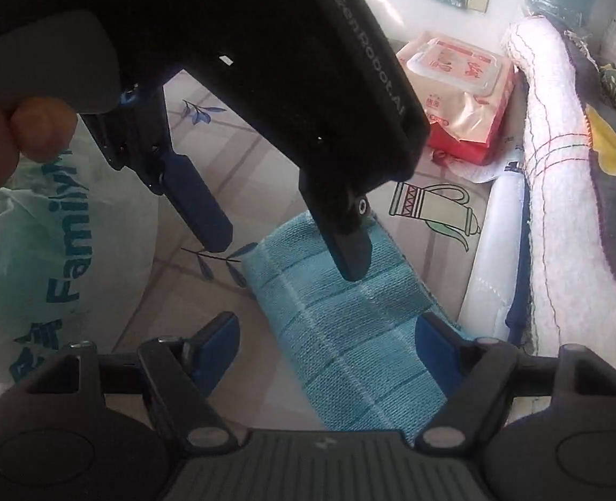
Who is nearer to the camera, point (339,405) or point (250,465)?
=> point (250,465)
i need the depth for point (75,325)
=> 191 mm
Ranking point (508,179) and point (572,116) by distance from the camera, which comes out farther?
=> point (508,179)
How far does point (118,370) lie from the point of view of this shot?
=> 80 mm
What's the depth to point (492,244)?
=> 245 mm
